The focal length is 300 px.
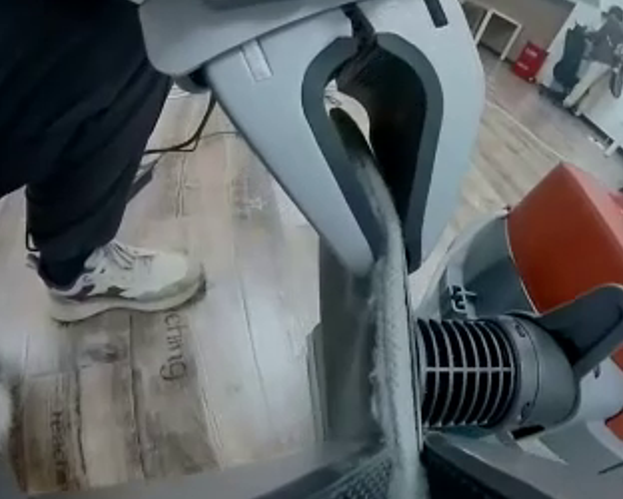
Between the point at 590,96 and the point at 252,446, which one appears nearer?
the point at 252,446

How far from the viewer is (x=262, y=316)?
54.6cm

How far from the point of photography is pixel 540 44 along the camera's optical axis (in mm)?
2908

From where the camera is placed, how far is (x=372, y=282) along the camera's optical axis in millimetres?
122

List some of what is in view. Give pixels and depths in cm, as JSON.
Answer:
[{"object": "ribbed inlet", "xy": [478, 372], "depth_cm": 10.0}]

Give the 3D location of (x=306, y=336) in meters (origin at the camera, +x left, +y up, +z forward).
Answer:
(0.013, -0.150, 0.524)

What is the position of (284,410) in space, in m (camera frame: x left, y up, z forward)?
(0.053, -0.244, 0.441)

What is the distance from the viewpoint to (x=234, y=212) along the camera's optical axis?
0.703m

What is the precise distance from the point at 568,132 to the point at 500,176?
184.8 cm

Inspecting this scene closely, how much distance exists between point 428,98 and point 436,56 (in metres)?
0.017

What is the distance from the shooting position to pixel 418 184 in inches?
4.56

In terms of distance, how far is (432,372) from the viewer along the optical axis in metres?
0.101

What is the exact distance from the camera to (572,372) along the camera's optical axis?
97 mm

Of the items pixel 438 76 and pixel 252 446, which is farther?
pixel 252 446

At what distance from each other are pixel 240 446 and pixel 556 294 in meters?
0.450

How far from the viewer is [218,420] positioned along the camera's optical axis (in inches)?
16.72

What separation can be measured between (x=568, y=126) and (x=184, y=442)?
341.0cm

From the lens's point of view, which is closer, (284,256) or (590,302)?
(590,302)
